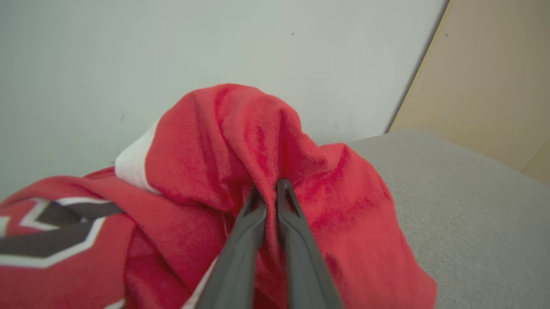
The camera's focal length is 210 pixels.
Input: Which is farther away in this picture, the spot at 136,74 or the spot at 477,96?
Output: spot at 477,96
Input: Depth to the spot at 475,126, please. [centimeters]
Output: 68.2
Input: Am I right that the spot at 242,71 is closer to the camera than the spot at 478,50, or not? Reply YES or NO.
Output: YES
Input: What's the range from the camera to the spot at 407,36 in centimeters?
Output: 72.3
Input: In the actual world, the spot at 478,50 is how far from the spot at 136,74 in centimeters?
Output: 93.9
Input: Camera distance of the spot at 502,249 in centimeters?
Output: 20.2
